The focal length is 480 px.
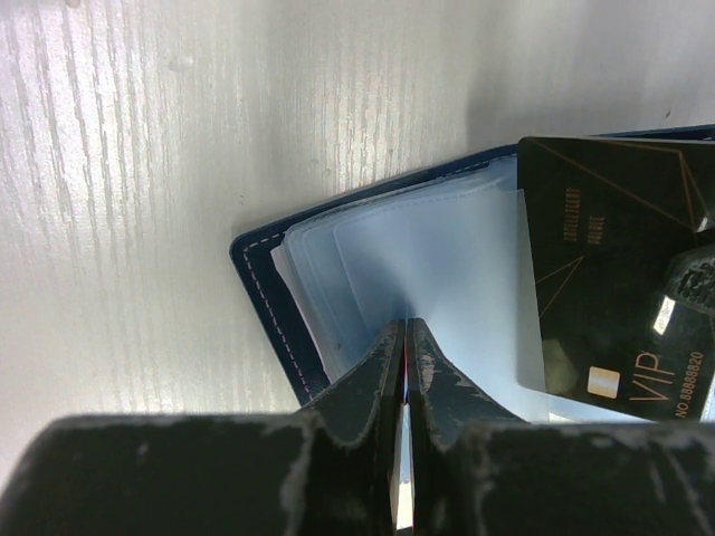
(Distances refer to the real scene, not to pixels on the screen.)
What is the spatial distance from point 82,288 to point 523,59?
0.425 feet

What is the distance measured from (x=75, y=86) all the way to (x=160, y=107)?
0.054 ft

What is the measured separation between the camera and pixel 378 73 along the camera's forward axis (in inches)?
4.77

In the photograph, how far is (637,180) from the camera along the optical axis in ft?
0.347

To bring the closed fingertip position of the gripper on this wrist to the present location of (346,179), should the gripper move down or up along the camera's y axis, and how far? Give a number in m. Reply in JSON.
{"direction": "up", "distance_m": 0.043}

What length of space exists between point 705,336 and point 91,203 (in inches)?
6.01

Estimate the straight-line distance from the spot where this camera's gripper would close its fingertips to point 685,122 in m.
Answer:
0.116

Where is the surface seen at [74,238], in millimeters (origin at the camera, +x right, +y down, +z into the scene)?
(-67, -7, 122)

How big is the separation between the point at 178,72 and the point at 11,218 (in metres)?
0.050

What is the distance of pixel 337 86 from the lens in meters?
0.120

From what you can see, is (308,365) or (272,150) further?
(308,365)

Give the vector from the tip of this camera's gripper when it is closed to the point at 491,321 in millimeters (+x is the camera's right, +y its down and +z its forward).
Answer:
(28, -2, 2)

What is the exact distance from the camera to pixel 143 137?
116mm

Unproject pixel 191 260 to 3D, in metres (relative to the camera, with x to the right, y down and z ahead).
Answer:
(-0.043, -0.002, 0.130)

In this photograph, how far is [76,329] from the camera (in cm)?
13.1

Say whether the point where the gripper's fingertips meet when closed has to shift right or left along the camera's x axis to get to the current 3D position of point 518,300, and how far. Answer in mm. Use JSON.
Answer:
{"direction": "right", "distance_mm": 36}

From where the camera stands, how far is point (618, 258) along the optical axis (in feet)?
0.384

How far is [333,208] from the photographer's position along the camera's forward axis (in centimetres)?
13.3

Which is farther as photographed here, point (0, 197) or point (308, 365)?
point (308, 365)

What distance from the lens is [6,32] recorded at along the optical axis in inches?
4.04

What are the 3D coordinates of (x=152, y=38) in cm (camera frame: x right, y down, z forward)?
(-4.3, -4.9, 10.8)

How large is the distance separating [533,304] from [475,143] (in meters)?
0.051

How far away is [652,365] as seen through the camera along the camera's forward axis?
123 mm

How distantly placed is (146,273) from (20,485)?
102 mm
